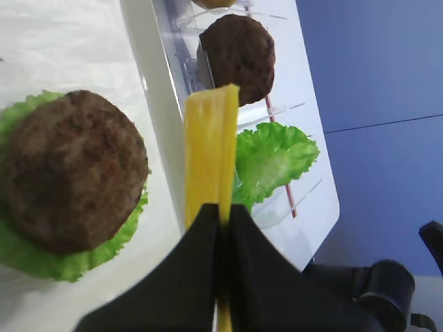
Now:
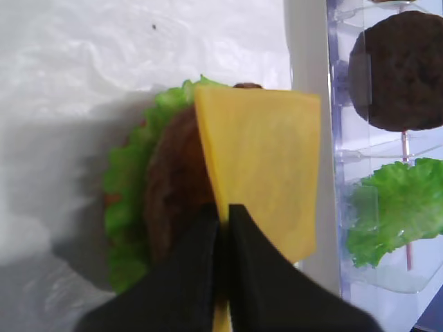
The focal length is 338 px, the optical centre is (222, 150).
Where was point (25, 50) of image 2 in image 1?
out of view
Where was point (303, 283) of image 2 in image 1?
on the gripper
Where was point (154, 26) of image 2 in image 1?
[1, 59]
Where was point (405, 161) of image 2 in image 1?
[250, 128]
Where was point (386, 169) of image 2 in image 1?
[240, 137]
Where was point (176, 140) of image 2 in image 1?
[18, 139]
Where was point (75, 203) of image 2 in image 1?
out of view
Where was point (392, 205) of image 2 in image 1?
[249, 164]
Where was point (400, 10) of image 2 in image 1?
[222, 15]
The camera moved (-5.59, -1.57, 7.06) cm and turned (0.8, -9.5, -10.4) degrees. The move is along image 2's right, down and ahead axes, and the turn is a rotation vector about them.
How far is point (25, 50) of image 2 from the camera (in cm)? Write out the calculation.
In image 1: out of view, so can't triangulate
Depth by eye: about 12.4 cm
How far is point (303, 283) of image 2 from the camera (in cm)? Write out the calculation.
In image 1: it moves with the camera, so can't triangulate
Depth by eye: about 7.0 cm
